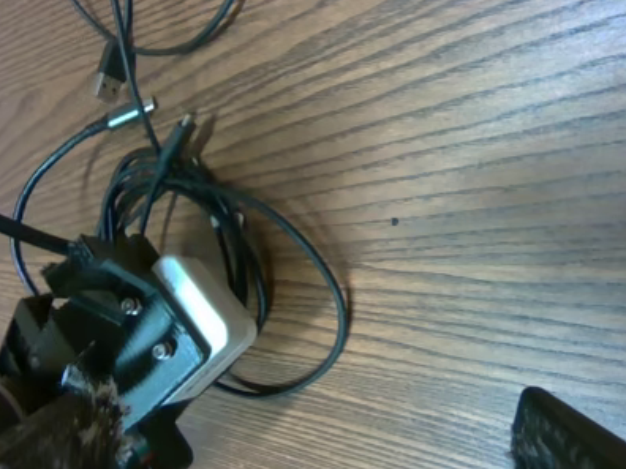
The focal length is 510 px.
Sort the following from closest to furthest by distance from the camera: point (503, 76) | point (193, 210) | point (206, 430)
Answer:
point (503, 76) → point (193, 210) → point (206, 430)

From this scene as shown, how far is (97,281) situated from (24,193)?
19.7 centimetres

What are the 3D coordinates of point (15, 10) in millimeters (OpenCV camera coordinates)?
(-199, -150, 341)

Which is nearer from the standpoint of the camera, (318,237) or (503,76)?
(503,76)

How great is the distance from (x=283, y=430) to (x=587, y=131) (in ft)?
0.721

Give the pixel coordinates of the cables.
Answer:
(340, 308)

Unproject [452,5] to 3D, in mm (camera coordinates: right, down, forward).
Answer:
(52, -85, 186)

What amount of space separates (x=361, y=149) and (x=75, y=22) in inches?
8.18

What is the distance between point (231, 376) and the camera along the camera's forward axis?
30.6 cm

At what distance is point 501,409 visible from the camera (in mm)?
215

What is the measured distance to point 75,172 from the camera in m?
0.346

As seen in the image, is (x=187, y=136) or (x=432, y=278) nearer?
(x=432, y=278)

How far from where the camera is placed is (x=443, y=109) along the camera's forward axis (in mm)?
198

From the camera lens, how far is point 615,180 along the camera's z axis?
17.1cm

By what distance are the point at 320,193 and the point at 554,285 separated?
0.107 metres

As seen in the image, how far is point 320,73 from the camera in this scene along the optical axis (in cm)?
22.4

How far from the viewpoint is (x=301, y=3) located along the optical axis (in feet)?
0.725

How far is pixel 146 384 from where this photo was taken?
0.187 m
